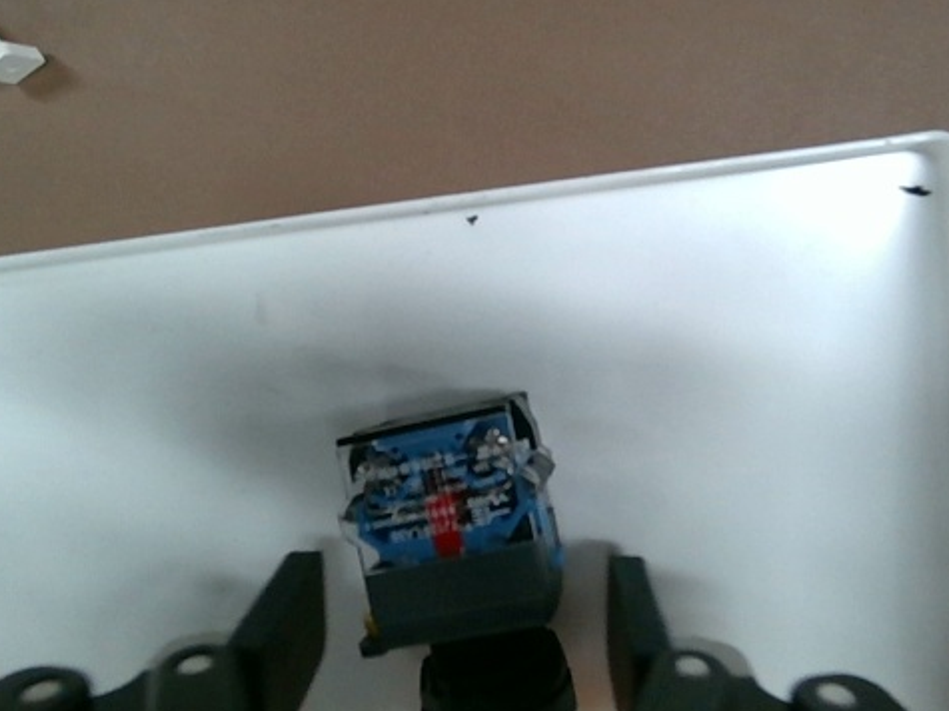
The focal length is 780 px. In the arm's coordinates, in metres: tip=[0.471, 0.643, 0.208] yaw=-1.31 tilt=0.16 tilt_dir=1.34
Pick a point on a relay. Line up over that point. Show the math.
Relay: pixel (446, 514)
Going straight down, the gripper lands at: (469, 591)
Offset right in the image ≈ -0.002 m
Offset up in the image ≈ 0.021 m
Image right, in the arm's axes = (cos(yaw), sin(yaw)) = (cos(-1.31), sin(-1.31)) = (0.258, -0.966)
Image up, in the arm's axes = (-sin(yaw), cos(yaw)) = (0.966, 0.258)
Move = offset right × image right + offset up × image up = -0.002 × (0.258, -0.966) + 0.021 × (0.966, 0.258) = (0.020, 0.007) m
New position = tip + move = (0.471, 0.643) + (0.020, 0.007) = (0.491, 0.650) m
Distance to move = √(0.020² + 0.007²) = 0.021 m
Lined up already (within 0.02 m)? 0.021 ≥ 0.02, so no
